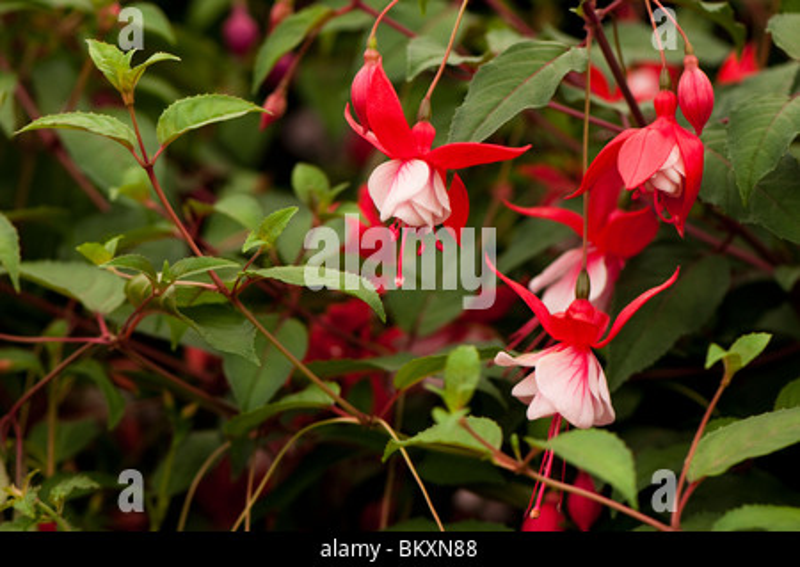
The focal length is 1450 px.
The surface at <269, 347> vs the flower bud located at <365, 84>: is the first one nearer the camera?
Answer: no
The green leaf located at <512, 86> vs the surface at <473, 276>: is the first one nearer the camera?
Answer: yes
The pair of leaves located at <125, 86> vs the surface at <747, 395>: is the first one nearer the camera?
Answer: yes
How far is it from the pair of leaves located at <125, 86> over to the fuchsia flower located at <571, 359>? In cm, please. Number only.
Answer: 16.0
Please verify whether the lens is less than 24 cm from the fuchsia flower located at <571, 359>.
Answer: no
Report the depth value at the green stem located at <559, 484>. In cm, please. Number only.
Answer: 39.2
